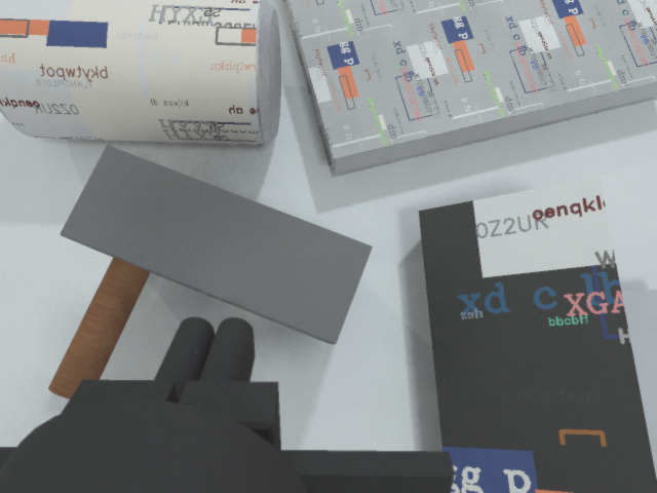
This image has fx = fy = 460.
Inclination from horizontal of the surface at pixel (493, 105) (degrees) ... 0
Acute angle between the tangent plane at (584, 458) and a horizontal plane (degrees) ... 29
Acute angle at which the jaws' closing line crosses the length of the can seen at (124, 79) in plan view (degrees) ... 1
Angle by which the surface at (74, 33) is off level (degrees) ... 7
